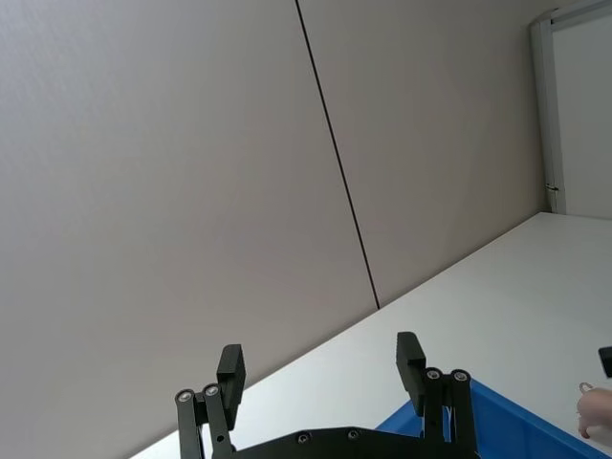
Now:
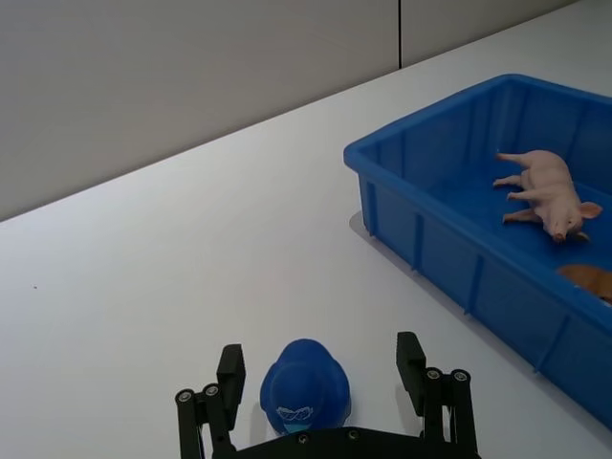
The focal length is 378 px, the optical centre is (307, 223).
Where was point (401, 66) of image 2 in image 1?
[379, 305]
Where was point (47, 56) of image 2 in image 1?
[53, 382]
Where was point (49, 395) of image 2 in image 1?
out of view
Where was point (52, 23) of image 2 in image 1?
[61, 355]
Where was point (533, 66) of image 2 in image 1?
[498, 303]
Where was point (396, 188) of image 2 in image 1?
out of view
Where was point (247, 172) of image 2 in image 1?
out of view
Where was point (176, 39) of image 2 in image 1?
[168, 338]
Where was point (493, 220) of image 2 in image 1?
out of view
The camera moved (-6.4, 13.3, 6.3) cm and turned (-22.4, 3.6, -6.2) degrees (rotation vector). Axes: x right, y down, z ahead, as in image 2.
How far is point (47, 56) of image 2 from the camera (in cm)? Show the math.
Match in image 1: (53, 382)
Lens distortion: small
Without the rotation = (53, 382) rotated by (22.4, -3.6, 6.2) degrees = (28, 201)
Disparity in y = 201 - 56 = 145 px
Pixels from centre = 201 - 223 = -22 px
Depth = (focal length * move down - pixels from centre * move ahead) / disparity = (378 * 13.3 - (-22) * 6.3) / 145 = (5027.4 - (-138.6)) / 145 = 5166 / 145 = 35.6 cm
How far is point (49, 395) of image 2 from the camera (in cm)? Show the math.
Match in image 1: out of view, so can't triangulate
Depth by eye ≈ 22.5 cm
